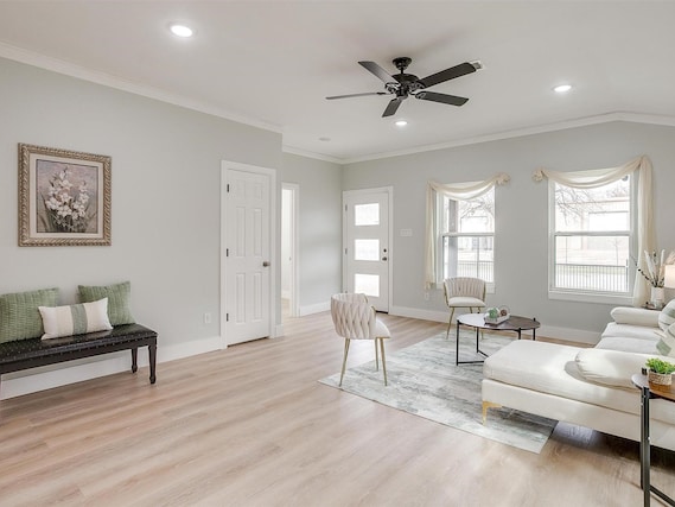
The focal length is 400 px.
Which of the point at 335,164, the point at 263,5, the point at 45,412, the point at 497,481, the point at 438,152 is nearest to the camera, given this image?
the point at 497,481

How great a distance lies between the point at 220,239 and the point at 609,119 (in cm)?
476

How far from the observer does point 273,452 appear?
241 cm

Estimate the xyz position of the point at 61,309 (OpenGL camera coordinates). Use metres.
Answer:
(-2.23, -0.45, -3.23)

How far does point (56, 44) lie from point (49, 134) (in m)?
0.73

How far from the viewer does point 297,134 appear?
18.5ft

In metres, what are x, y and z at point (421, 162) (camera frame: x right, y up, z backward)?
(1.35, 1.46, -6.35)

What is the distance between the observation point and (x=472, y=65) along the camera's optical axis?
2.72 m

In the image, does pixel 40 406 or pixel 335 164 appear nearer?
pixel 40 406

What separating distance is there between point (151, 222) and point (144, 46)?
5.39ft

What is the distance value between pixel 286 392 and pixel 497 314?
2120mm

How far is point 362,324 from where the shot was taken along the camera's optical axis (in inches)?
131

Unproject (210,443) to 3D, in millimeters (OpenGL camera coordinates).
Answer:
(-805, -1204, -2528)

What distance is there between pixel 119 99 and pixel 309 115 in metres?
2.00

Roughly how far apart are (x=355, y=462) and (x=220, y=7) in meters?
2.91

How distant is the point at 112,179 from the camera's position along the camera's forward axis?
148 inches

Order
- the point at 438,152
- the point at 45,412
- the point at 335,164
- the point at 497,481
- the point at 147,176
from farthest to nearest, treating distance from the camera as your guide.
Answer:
the point at 335,164 → the point at 438,152 → the point at 147,176 → the point at 45,412 → the point at 497,481

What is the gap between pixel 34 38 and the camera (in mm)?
2992

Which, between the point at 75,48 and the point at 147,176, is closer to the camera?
the point at 75,48

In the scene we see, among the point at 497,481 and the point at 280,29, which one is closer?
the point at 497,481

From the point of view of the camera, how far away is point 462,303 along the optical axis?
4.97 m

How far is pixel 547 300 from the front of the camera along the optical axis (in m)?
5.17

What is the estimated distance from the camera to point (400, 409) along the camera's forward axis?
3.01 metres
